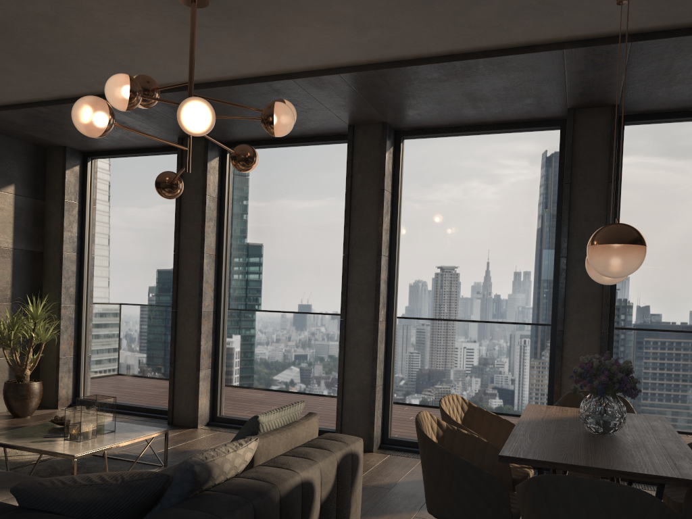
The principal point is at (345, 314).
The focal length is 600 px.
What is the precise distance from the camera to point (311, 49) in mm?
4030

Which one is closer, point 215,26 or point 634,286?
point 215,26

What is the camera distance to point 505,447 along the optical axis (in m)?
2.54

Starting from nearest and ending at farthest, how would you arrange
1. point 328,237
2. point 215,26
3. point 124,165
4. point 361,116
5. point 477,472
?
1. point 477,472
2. point 215,26
3. point 361,116
4. point 328,237
5. point 124,165

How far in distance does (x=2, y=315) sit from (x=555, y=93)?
5905mm

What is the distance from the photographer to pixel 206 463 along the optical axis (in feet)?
7.64

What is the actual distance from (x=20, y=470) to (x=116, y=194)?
3572 millimetres

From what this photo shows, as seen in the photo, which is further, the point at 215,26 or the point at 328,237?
the point at 328,237

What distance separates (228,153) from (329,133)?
3.93 ft

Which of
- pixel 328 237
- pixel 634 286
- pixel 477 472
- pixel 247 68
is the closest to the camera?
pixel 477 472

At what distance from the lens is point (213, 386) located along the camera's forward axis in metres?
6.38

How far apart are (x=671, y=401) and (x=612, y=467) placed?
3.03 m

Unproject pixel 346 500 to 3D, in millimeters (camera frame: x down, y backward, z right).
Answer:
(988, -3167, 2)

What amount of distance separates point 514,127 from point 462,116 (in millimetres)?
486

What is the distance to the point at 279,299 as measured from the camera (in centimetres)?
614

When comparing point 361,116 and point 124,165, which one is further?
point 124,165

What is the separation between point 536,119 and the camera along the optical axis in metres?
5.14

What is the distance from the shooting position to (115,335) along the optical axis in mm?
6914

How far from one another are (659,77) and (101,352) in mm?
6161

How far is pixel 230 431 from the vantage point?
19.9 feet

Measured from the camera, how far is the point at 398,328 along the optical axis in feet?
18.6

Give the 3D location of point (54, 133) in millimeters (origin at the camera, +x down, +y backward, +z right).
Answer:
(-1897, -6262, -3060)

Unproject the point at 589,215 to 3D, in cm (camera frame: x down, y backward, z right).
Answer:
(-79, -481, 196)
